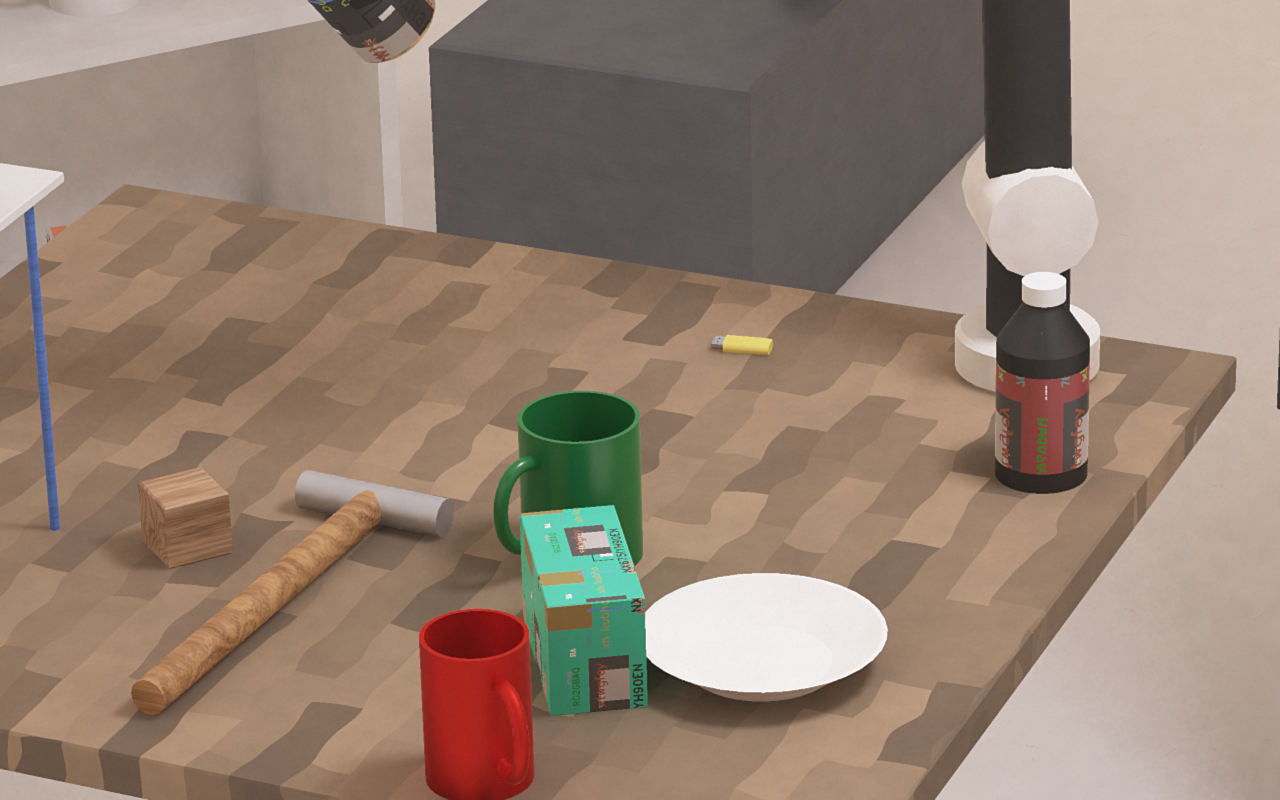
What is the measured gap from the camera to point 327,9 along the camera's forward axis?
3.313 metres

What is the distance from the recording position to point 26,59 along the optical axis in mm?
4251

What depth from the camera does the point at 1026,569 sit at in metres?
3.256

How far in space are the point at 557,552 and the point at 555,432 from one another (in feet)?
0.607

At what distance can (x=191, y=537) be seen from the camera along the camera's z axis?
328.2 centimetres

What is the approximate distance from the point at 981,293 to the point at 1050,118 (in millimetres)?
1913

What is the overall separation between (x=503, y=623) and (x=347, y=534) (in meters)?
0.303

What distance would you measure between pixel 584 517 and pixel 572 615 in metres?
0.121

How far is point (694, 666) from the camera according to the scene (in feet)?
10.290

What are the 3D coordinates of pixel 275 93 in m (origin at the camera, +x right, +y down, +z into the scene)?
(-0.349, -0.293, 4.658)

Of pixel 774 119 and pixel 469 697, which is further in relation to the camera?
pixel 774 119

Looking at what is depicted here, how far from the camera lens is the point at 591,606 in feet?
10.040

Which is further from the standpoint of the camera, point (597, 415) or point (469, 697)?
point (597, 415)

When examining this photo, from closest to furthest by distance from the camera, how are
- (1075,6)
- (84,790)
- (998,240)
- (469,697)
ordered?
1. (469,697)
2. (998,240)
3. (84,790)
4. (1075,6)

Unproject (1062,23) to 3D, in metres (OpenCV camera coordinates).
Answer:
(0.295, -0.263, 3.403)

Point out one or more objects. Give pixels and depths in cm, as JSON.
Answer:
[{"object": "mug", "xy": [576, 462], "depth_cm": 321.7}, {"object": "plug", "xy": [743, 344], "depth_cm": 356.9}]

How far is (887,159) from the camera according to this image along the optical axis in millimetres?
5426

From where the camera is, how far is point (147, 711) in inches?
122.10
